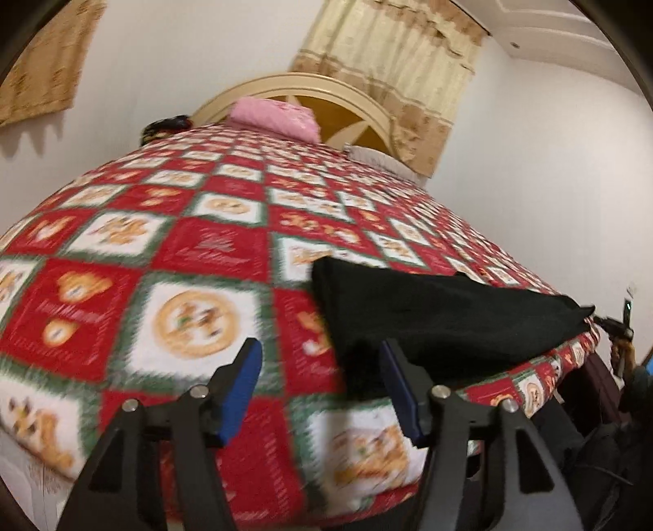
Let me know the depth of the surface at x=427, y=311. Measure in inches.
It's about 9 inches away.
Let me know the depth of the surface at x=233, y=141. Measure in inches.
It's about 29 inches away.
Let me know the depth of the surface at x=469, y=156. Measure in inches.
It's about 78 inches away.
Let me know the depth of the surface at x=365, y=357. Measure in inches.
It's about 6 inches away.
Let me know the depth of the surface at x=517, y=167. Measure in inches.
It's about 60 inches away.
